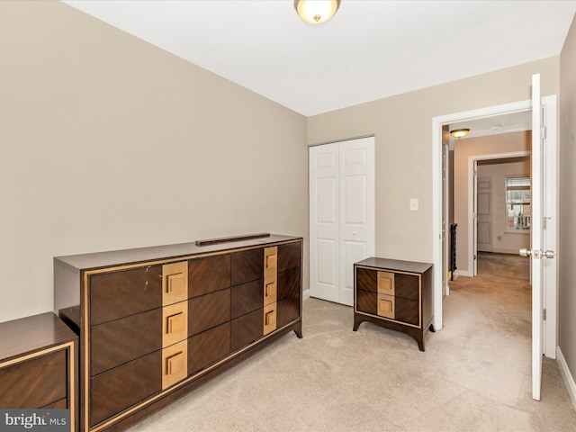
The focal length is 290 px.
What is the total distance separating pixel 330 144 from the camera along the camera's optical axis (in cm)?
370

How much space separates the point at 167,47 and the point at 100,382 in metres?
2.28

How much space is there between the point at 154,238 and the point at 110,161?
63 centimetres

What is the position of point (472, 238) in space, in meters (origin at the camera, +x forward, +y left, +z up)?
(5.11, -3.29, -0.39)

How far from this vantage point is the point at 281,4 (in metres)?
1.73

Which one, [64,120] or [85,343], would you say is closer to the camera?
[85,343]

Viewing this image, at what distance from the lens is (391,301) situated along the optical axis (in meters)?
2.71

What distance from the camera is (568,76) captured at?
206 cm

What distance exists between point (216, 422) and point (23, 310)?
1.26 meters

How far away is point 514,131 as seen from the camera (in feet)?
14.0

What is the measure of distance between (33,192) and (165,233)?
83 centimetres

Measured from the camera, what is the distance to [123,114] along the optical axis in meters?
2.02

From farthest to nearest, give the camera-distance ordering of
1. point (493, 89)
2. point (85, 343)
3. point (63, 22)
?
point (493, 89) > point (63, 22) > point (85, 343)

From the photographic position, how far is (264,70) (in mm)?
2582

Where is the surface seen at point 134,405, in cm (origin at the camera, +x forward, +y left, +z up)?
(157, 84, -104)

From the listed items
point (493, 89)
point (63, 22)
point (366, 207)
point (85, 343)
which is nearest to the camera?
point (85, 343)

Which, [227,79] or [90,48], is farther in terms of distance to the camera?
[227,79]

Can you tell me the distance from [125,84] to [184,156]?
632 mm

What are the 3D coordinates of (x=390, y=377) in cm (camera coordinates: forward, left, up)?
(212, -76, -120)

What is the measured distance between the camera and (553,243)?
2.34m

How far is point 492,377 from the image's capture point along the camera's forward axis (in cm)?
211

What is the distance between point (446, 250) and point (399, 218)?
61.4 inches

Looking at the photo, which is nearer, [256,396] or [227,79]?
[256,396]
